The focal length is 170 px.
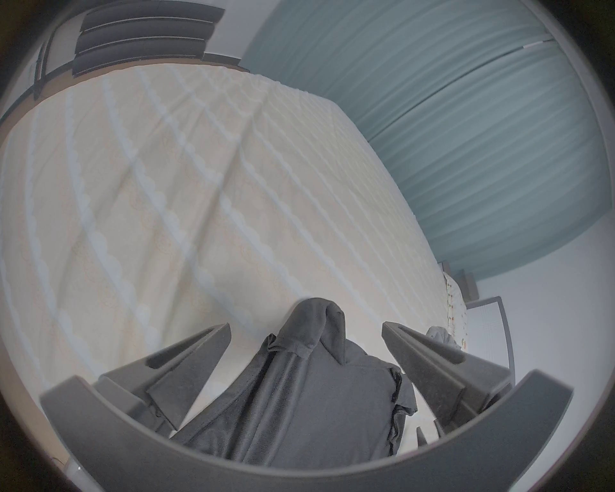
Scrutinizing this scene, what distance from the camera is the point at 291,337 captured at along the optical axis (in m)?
0.161

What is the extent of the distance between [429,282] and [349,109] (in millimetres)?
1304

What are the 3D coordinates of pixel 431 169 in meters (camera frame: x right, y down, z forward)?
(0.937, -0.570, 0.999)

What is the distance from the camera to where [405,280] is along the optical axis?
474 mm

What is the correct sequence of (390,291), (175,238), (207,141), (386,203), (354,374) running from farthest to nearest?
(386,203), (390,291), (354,374), (207,141), (175,238)

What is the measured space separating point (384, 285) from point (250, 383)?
34.7 cm

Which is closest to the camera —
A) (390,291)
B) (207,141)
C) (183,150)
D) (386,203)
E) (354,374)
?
(183,150)

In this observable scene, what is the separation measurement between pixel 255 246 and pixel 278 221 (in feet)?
0.184

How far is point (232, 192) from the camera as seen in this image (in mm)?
200

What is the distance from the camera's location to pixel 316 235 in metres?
0.276

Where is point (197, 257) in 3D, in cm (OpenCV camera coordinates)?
(-11.1, 1.2, 14.9)

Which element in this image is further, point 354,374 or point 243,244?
point 354,374

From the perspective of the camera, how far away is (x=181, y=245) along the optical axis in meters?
0.141

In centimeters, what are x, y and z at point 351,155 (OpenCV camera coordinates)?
(16.6, -33.6, 56.1)

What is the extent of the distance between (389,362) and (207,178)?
466mm

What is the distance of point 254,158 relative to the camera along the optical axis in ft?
0.808

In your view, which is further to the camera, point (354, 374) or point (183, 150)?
point (354, 374)

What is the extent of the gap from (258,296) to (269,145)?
266 mm

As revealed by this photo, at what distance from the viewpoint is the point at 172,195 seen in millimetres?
147

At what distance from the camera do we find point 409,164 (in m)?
1.063

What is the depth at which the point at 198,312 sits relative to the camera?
13.5 cm

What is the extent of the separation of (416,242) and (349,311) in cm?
69.1

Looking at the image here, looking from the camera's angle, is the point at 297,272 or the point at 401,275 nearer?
the point at 297,272
